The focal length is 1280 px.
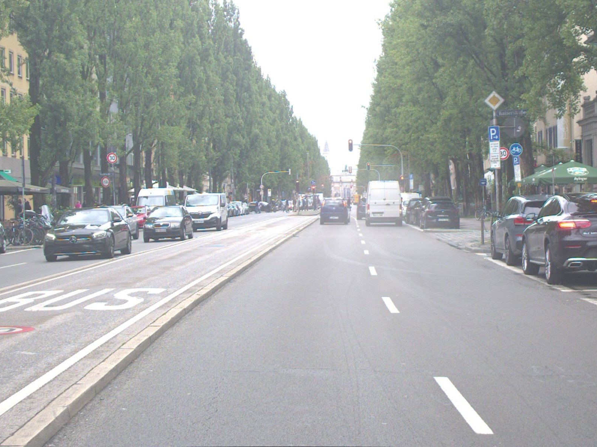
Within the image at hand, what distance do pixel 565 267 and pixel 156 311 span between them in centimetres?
883

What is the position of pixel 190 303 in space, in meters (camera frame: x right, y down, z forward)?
(-1.48, 1.09, 17.51)

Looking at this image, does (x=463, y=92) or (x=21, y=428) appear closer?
(x=21, y=428)

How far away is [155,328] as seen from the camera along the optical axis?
1422cm

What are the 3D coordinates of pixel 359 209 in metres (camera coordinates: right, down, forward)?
(3.59, -0.79, 75.62)

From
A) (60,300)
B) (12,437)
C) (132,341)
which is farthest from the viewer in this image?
(60,300)

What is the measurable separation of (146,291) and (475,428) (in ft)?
39.1

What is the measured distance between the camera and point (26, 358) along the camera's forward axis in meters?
11.6

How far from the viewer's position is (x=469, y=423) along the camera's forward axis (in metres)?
8.73

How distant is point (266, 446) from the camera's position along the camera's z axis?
7970 millimetres

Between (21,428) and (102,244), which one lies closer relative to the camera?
(21,428)

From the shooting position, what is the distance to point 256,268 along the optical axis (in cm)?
2747

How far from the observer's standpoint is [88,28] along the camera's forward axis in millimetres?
70833

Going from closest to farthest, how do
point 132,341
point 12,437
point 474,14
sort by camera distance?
1. point 12,437
2. point 132,341
3. point 474,14

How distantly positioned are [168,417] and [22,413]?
1042 millimetres

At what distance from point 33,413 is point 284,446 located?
1756 mm

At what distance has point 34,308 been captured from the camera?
55.1 feet

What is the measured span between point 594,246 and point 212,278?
21.8 feet

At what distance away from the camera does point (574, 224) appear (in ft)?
71.9

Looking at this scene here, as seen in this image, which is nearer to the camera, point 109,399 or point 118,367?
point 109,399

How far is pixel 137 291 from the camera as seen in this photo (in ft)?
64.9

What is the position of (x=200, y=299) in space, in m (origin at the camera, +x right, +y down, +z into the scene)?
(-1.39, 1.07, 18.15)

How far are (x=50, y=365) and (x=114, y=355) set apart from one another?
83 centimetres
